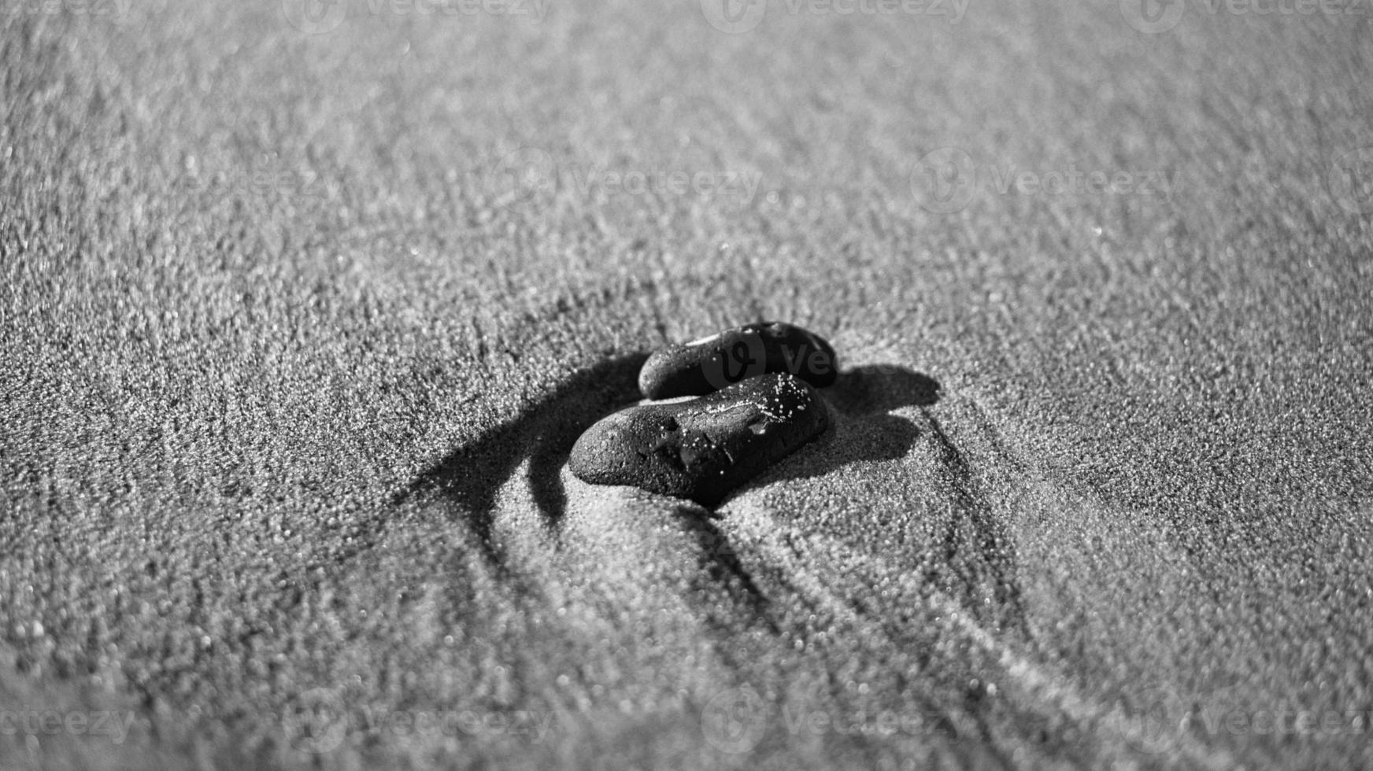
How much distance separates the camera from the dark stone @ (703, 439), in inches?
10.8 inches.
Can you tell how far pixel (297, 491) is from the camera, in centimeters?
27.0 centimeters.
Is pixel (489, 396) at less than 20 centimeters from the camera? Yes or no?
No.
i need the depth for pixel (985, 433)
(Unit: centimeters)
29.0 centimeters.
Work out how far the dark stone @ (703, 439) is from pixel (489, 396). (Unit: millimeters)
42 millimeters.
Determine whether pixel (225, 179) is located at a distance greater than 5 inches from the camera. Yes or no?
Yes.
